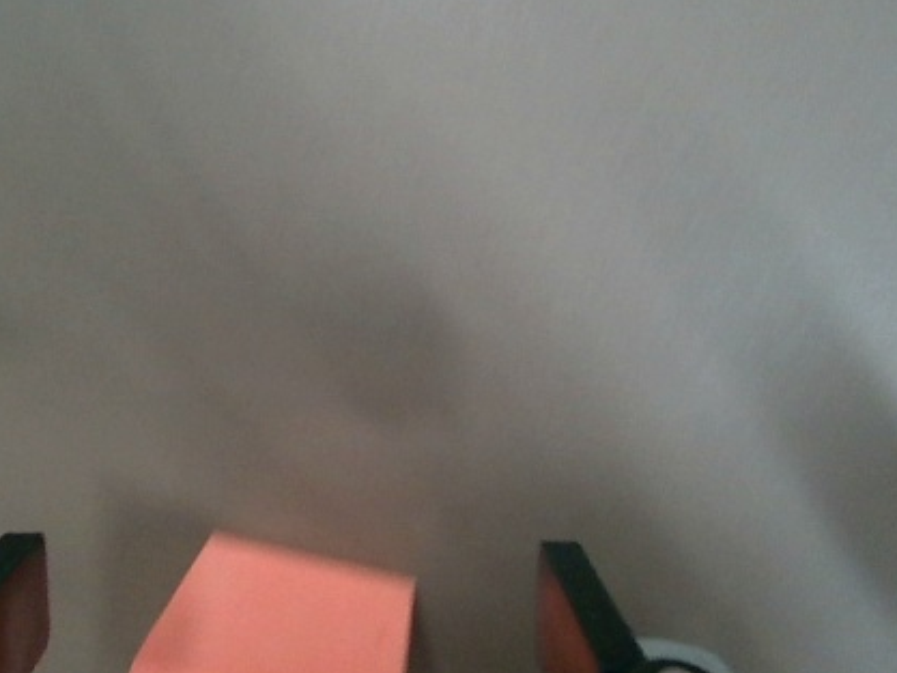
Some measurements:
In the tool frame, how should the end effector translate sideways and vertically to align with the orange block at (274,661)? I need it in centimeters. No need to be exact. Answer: 1 cm left, 3 cm down
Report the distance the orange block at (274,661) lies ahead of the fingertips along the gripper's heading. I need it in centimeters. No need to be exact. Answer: Approx. 2 cm
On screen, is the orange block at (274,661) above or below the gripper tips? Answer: Below
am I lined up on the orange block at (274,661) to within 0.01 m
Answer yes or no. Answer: No
